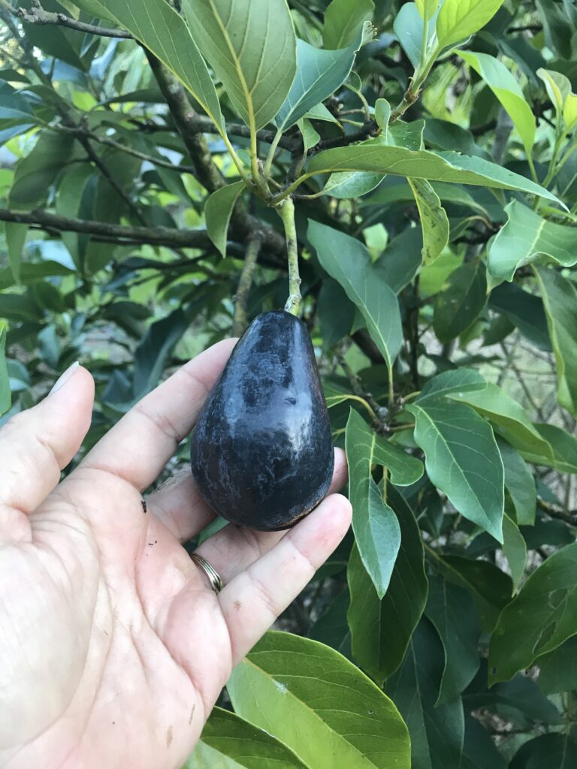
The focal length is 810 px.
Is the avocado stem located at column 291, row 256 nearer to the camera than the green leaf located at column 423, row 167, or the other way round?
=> the green leaf
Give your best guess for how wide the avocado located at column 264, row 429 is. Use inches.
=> 2 inches
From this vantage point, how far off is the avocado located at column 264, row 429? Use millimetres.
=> 353 millimetres
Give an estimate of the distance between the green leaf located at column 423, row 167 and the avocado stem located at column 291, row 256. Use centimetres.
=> 8 centimetres
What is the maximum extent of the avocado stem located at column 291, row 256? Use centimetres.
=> 6 centimetres
